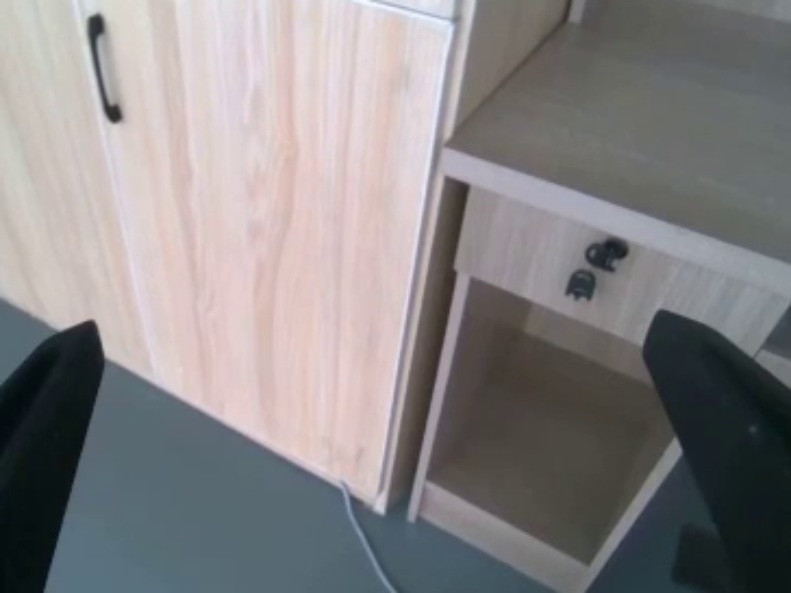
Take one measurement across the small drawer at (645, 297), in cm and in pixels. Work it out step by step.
Physical size ≈ 27.9 cm
Edge pixels: (463, 231), (761, 340)
Size in the image = √((761 − 463)² + (340 − 231)²) = 317 px
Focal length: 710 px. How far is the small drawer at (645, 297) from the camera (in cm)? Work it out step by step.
Distance from the camera = focal length × physical size ÷ size in the image = 710 × 27.9 ÷ 317 = 62.5 cm
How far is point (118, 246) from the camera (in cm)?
102.1
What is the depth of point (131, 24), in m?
0.744
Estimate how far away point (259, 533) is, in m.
1.128
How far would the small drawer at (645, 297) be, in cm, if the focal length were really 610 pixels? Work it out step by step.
Distance from the camera = focal length × physical size ÷ size in the image = 610 × 27.9 ÷ 317 = 53.7 cm
